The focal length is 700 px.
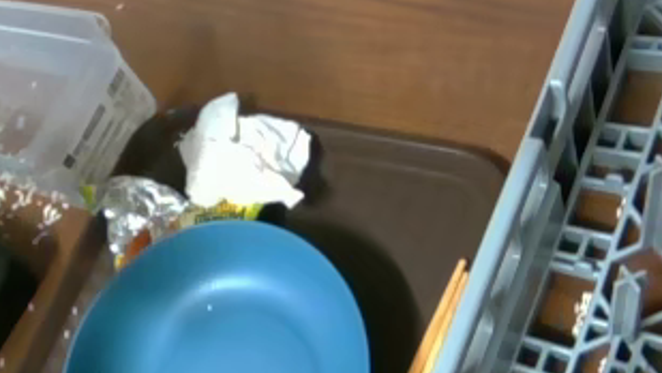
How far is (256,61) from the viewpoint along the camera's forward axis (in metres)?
0.563

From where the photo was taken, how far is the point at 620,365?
14.27 inches

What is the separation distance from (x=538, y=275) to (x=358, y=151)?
0.153 meters

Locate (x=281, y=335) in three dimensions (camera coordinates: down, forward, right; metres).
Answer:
(0.094, 0.436, -0.032)

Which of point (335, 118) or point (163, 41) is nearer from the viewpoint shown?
point (335, 118)

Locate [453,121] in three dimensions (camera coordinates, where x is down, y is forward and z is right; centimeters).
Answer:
(-4.1, 48.1, 7.7)

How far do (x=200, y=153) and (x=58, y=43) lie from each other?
17.0 cm

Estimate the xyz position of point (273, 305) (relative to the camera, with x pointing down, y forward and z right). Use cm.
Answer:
(7.7, 44.6, -3.8)

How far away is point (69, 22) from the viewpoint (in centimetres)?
52.3

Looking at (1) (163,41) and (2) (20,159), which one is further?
(1) (163,41)

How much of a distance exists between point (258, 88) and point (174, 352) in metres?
0.215

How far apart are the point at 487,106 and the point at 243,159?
0.163 m

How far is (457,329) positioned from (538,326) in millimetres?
102

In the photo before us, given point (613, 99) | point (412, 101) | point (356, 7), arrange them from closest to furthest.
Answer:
point (613, 99) < point (412, 101) < point (356, 7)

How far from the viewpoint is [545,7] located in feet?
1.646

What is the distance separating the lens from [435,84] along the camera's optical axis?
499 mm

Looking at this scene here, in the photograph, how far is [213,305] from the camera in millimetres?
461

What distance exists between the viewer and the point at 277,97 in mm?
538

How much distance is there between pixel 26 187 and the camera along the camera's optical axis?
575mm

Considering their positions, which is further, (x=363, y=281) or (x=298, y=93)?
(x=298, y=93)

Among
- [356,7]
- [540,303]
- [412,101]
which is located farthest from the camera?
[356,7]

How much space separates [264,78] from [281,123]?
7.0 centimetres

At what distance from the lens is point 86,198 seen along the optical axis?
1.723 ft
